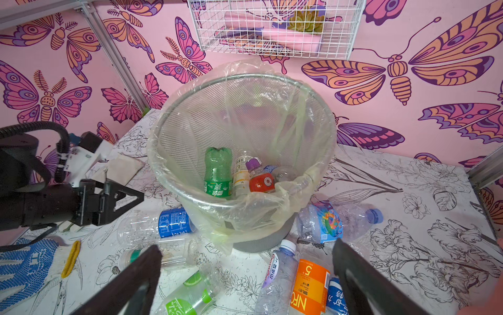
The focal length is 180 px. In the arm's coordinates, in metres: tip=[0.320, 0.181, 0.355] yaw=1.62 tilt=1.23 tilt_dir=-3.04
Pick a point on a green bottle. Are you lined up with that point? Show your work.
Green bottle: at (217, 156)
Going straight down, the gripper lands at: (268, 313)
Gap right in the image ≈ -0.087 m
Gap up in the image ≈ 0.228 m
Image right, in the arm's axes = (cos(yaw), sin(yaw)) = (cos(1.62), sin(1.62)) = (-0.049, 0.999)
Image up, in the arm's axes = (-sin(yaw), cos(yaw)) = (-0.999, -0.049)
Move = gap right × image right + gap up × image up = -0.087 × (-0.049, 0.999) + 0.228 × (-0.999, -0.049) = (-0.224, -0.098) m
Target = tip + move = (0.320, 0.181) + (-0.224, -0.098) = (0.096, 0.083) m
Length of the move = √((-0.224)² + (-0.098)²) = 0.244 m
Lined up (within 0.02 m)? 0.244 ≥ 0.02, so no
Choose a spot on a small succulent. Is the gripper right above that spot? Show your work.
Small succulent: at (299, 24)
Going straight down, the gripper lands at: (268, 313)
Gap right in the image ≈ 0.087 m
Gap up in the image ≈ 0.327 m
Image right, in the arm's axes = (cos(yaw), sin(yaw)) = (cos(1.62), sin(1.62)) = (-0.049, 0.999)
Image up, in the arm's axes = (-sin(yaw), cos(yaw)) = (-0.999, -0.049)
Move = gap right × image right + gap up × image up = 0.087 × (-0.049, 0.999) + 0.327 × (-0.999, -0.049) = (-0.331, 0.071) m
Target = tip + move = (0.320, 0.181) + (-0.331, 0.071) = (-0.011, 0.252) m
Length of the move = √((-0.331)² + 0.071²) = 0.339 m
Lined up (within 0.02 m)? 0.339 ≥ 0.02, so no
